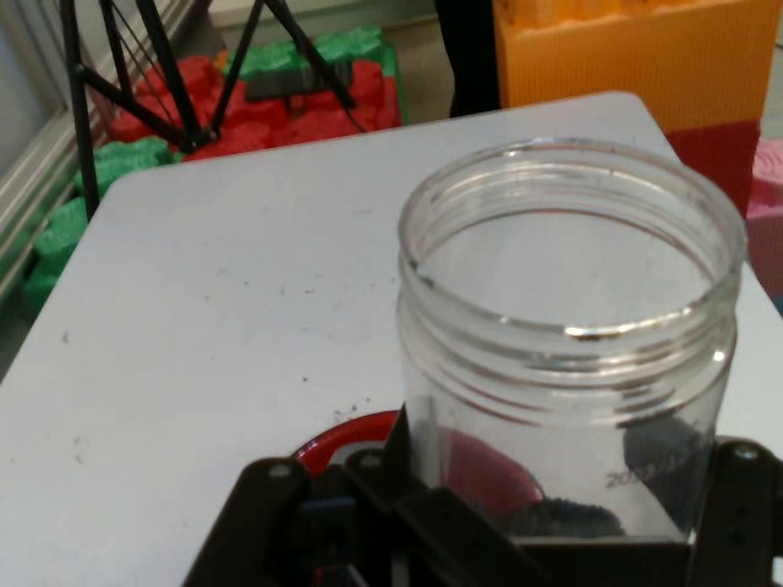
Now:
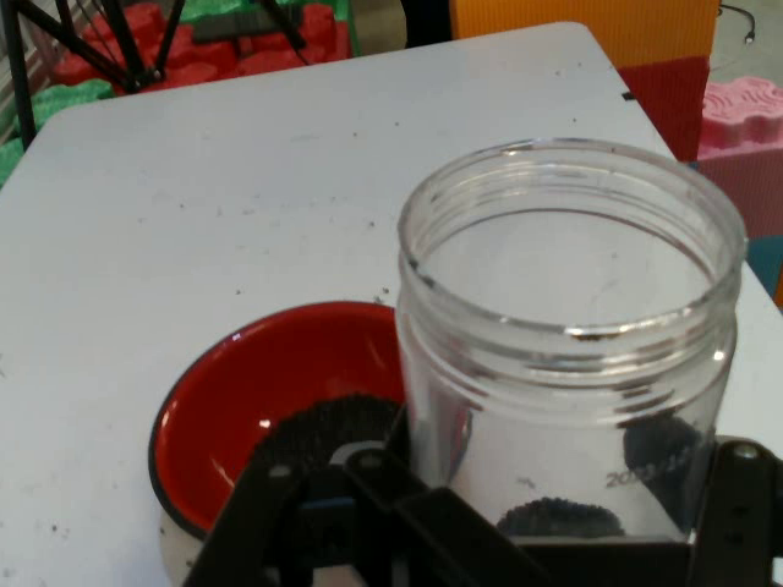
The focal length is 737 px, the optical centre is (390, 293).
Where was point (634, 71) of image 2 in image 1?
[683, 135]
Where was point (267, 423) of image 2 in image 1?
hidden
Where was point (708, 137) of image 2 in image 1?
[758, 195]
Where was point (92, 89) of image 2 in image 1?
[149, 148]
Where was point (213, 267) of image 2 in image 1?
[273, 351]
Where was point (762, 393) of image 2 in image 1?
out of view
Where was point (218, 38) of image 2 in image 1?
[270, 96]
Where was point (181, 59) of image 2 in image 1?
[235, 117]
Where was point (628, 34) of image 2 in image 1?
[678, 100]
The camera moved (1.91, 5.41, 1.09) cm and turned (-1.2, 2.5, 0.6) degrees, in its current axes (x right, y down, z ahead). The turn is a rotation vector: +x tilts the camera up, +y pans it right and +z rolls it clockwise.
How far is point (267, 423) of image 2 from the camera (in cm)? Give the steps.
Same point in image 1: hidden, so can't triangulate
Estimated depth ≈ 41.3 cm
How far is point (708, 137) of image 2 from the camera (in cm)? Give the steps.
Same point in image 1: (758, 195)
Lens distortion: small
Without the rotation = (758, 195) rotated by (1.2, -2.5, -0.6) degrees = (719, 178)
Disparity in y = 178 - 137 = 41 px
Pixels from centre = 178 - 293 = -115 px
Depth = (focal length × move down - pixels from centre × move ahead) / disparity = (737 × 5.41 - (-115) × 1.09) / 41 = (3987.17 - (-125.35)) / 41 = 4112.52 / 41 = 100.3 cm
